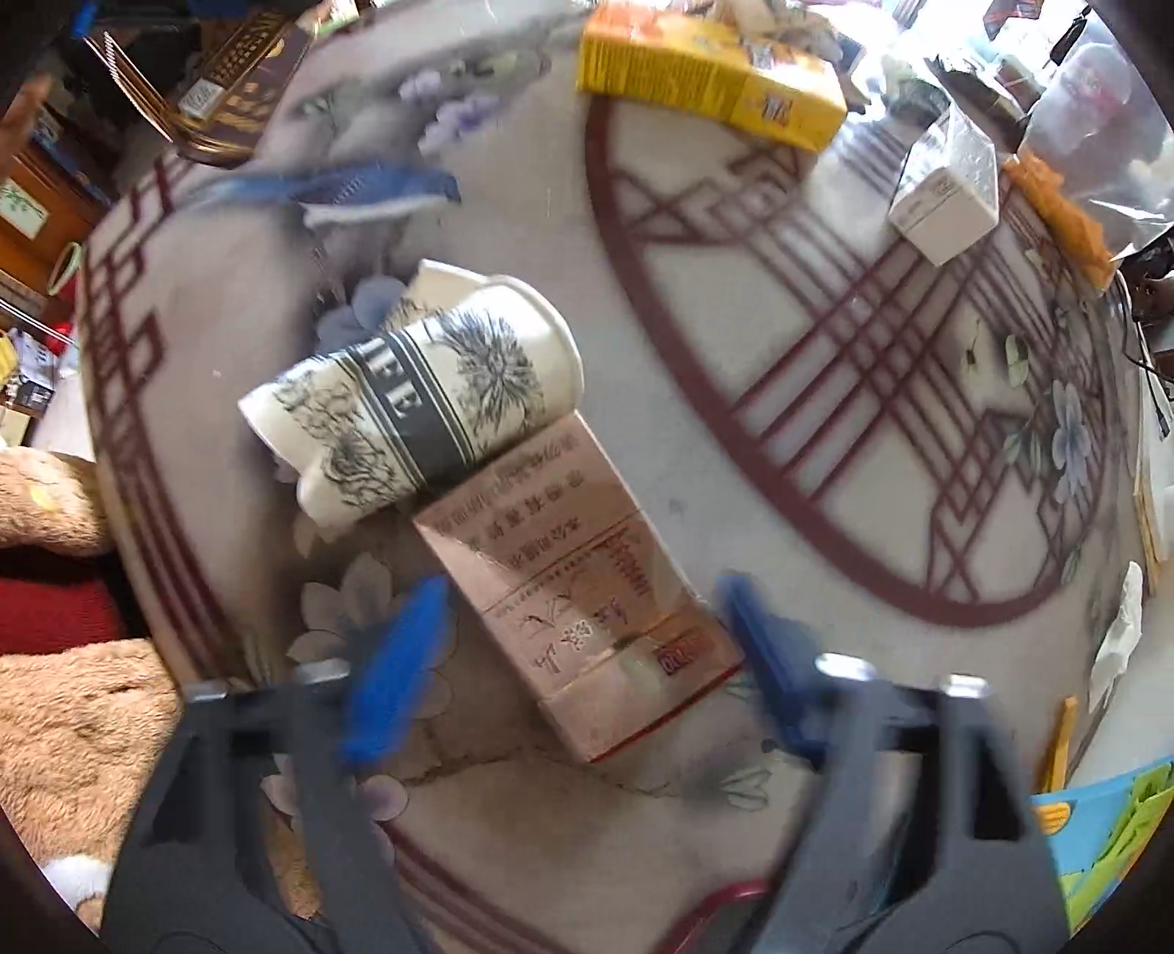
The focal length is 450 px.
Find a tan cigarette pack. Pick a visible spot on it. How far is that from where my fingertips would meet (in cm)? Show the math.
Where the fingertips would meet: at (588, 585), depth ~ 12.9 cm
Tan cigarette pack: at (544, 541), depth ~ 11.1 cm
Forward = object depth - fingertip depth = 11.1 - 12.9 = -1.8 cm
Right of the fingertips ~ -1.1 cm
Down from the fingertips ~ -1.6 cm
Distance = sqrt(forward**2 + right**2 + down**2) = sqrt((-1.8)**2 + (-1.1)**2 + (-1.6)**2) = 2.6 cm
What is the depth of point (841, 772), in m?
0.048
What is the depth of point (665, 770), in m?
0.128
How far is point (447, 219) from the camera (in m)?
0.158
